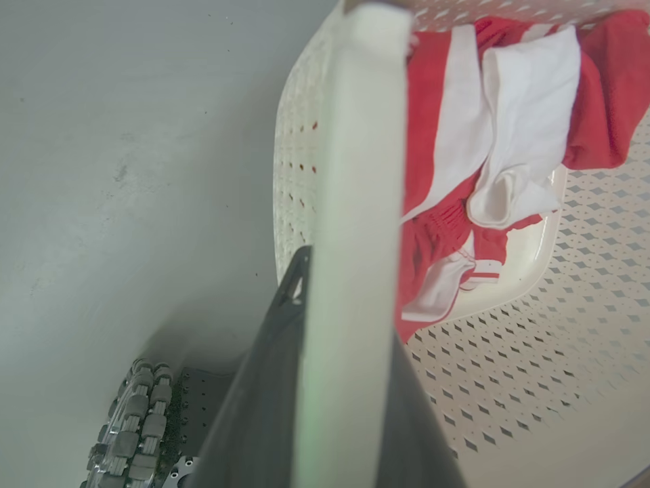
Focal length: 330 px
Relative to the camera, the spot at x=508, y=275 sits at a depth of 0.305 m.
Relative to the camera, the spot at x=521, y=300 sits at a depth of 0.304 m.
Relative to the camera, the spot at x=522, y=248 sits at a depth of 0.301 m.
Relative to the camera, the spot at x=546, y=233 sits at a depth of 0.305 m.
